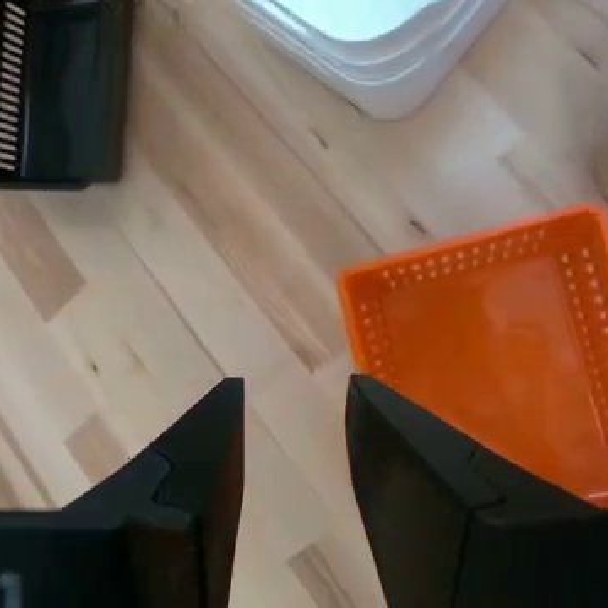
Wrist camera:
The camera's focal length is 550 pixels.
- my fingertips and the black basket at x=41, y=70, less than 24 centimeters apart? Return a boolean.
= false
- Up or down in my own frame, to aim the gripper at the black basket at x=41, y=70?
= up
